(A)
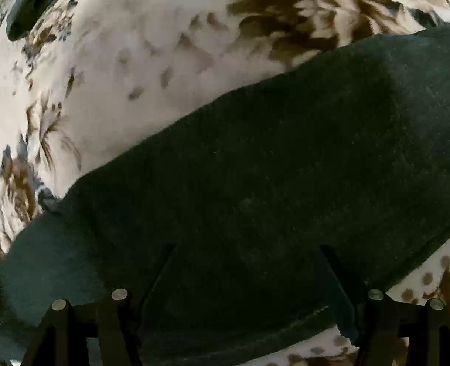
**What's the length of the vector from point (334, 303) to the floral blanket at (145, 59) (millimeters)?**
410 millimetres.

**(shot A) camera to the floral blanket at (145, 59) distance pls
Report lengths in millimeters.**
331 millimetres.

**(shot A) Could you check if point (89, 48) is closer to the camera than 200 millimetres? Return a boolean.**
False

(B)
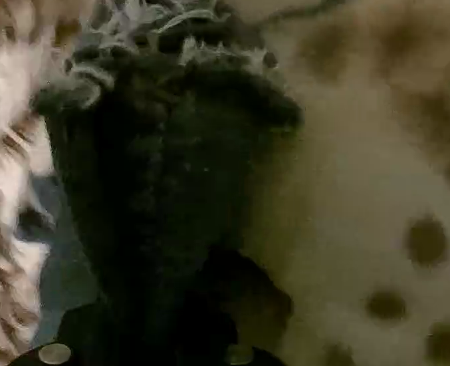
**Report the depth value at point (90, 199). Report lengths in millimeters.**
97 millimetres.

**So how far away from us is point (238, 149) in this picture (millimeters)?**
102 millimetres.

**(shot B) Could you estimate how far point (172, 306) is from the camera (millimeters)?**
94 millimetres.

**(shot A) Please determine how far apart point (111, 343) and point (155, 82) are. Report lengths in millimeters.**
355 millimetres.

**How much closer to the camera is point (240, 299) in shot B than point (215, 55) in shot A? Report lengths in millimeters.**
191 millimetres.

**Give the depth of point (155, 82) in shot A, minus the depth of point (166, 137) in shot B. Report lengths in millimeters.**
229 millimetres.

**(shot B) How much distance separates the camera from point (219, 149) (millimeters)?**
100 millimetres.

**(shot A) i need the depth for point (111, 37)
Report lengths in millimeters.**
355 millimetres.

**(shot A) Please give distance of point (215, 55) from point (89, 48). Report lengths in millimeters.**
321 millimetres.

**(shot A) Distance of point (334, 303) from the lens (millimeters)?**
80 millimetres.

